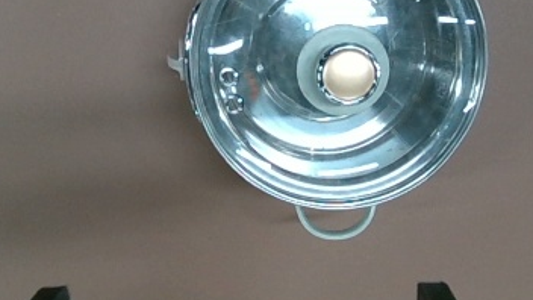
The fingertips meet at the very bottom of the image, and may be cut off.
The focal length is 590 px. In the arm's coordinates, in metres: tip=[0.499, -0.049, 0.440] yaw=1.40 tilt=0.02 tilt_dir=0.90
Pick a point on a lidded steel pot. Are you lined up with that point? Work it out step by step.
Lidded steel pot: pixel (332, 76)
Where the gripper would land: (260, 94)
Error right in the picture: about 0.053 m
Error up in the picture: about 0.029 m
Picture right, in the arm's axes = (cos(yaw), sin(yaw)) = (cos(1.40), sin(1.40)) = (0.170, 0.985)
Picture up, in the arm's axes = (-sin(yaw), cos(yaw)) = (-0.985, 0.170)
Move = error right * picture right + error up * picture up = 0.053 * (0.170, 0.985) + 0.029 * (-0.985, 0.170) = (-0.020, 0.057) m
Target = tip + move = (0.499, -0.049) + (-0.020, 0.057) = (0.479, 0.008) m
Distance to move = sqrt((-0.020)^2 + 0.057^2) = 0.060 m
Lined up (within 0.02 m)? 0.060 >= 0.02, so no
